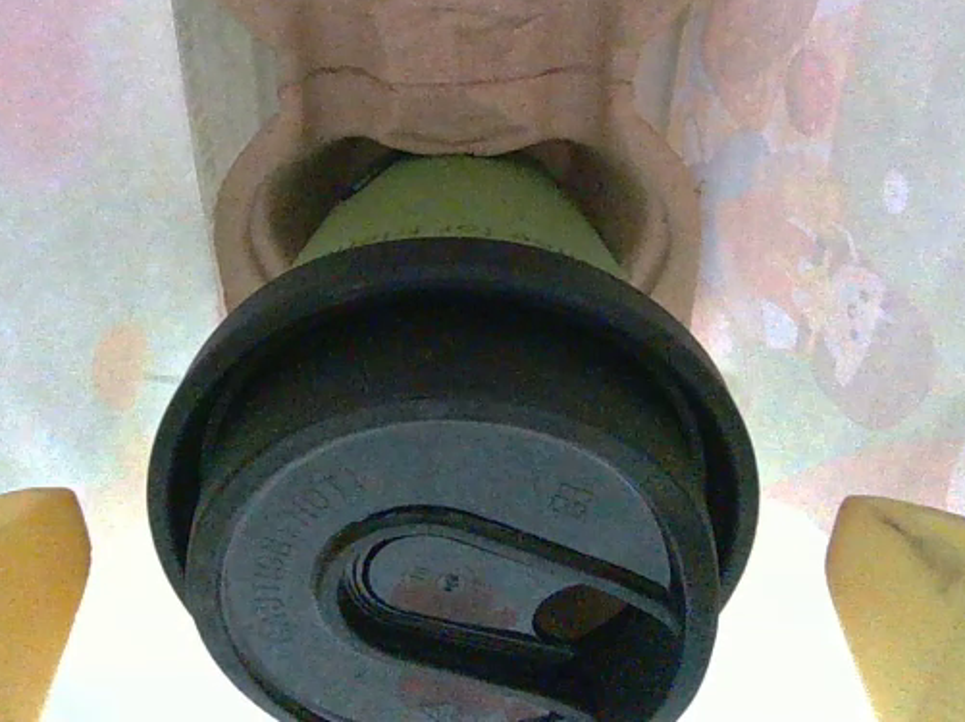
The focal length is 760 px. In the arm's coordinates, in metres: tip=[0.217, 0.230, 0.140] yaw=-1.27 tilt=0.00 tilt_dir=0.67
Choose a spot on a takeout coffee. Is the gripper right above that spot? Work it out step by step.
Takeout coffee: at (455, 441)
Going straight down, the gripper lands at: (461, 530)
Error right in the image ≈ -0.001 m
Error up in the image ≈ 0.014 m
Image right, in the arm's axes = (cos(yaw), sin(yaw)) = (cos(-1.27), sin(-1.27)) = (0.296, -0.955)
Image up, in the arm's axes = (-sin(yaw), cos(yaw)) = (0.955, 0.296)
Move = error right * image right + error up * image up = -0.001 * (0.296, -0.955) + 0.014 * (0.955, 0.296) = (0.013, 0.005) m
Goal = tip + move = (0.217, 0.230) + (0.013, 0.005) = (0.230, 0.235) m
Length of the move = sqrt(0.013^2 + 0.005^2) = 0.014 m
Lined up (within 0.02 m)? 0.014 < 0.02, so yes
